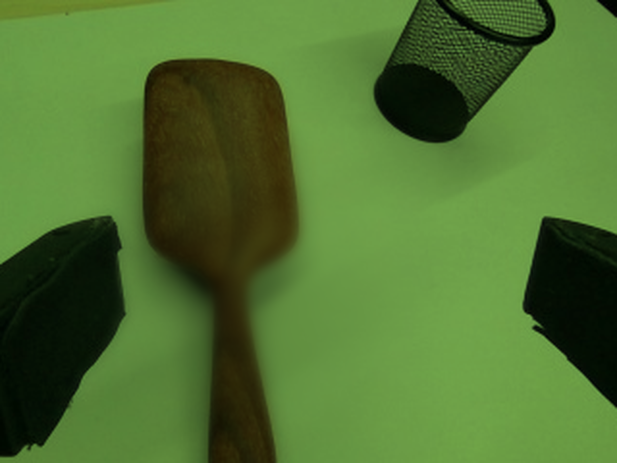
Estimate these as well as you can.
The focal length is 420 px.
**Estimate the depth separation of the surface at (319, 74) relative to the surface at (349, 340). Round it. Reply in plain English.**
The surface at (319, 74) is 10 centimetres farther back.

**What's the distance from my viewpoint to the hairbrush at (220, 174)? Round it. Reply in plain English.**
Roughly 22 centimetres.

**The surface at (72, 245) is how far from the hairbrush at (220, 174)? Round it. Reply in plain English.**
It comes to 16 centimetres.

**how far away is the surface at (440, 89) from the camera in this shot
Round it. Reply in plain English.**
Somewhere near 30 centimetres.

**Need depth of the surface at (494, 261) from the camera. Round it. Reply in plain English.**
29 centimetres.

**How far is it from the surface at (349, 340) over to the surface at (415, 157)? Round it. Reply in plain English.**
Approximately 16 centimetres.

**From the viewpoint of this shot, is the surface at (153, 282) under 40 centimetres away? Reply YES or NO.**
YES.

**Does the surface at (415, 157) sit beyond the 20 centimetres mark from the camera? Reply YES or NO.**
YES.

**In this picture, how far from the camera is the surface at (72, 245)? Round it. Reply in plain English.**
Somewhere near 6 centimetres.

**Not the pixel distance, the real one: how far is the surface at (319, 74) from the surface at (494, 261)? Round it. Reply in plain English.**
Around 20 centimetres.

